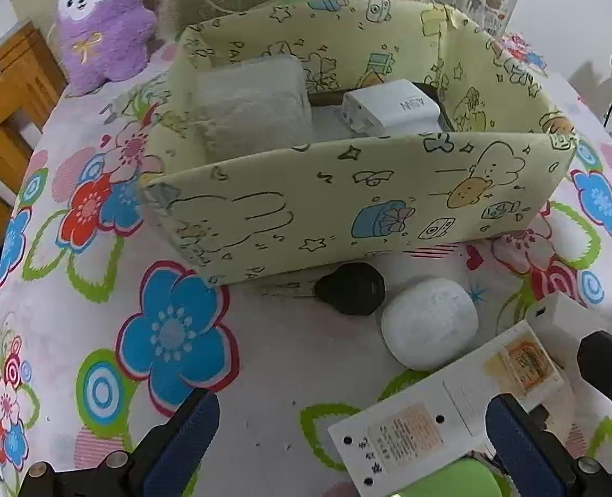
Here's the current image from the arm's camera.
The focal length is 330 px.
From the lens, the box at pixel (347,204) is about 132 mm away.
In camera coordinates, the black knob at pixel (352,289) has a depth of 182 mm.
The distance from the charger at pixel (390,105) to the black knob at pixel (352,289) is 132 mm.
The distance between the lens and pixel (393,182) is 123 mm.
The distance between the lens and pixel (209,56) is 190 mm.
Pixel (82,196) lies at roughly 240 mm from the camera.
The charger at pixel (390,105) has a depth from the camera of 209 mm.
